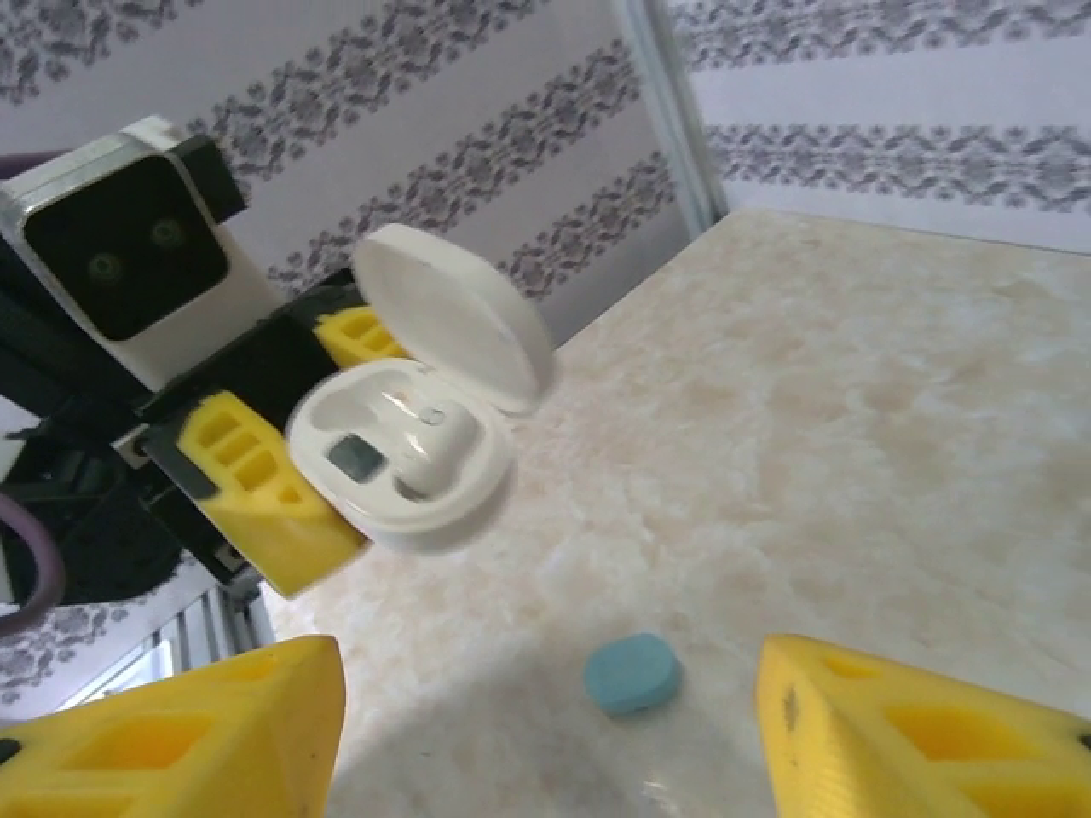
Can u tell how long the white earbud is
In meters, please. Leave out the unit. 0.023
